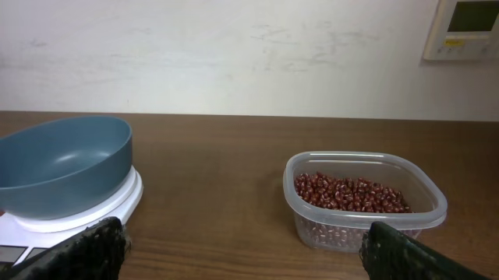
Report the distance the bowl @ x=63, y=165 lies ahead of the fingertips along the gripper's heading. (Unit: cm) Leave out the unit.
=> 24.4
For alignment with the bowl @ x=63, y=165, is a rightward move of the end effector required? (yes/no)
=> No
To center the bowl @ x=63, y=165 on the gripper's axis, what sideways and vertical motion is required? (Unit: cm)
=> left: 27.0 / down: 11.5
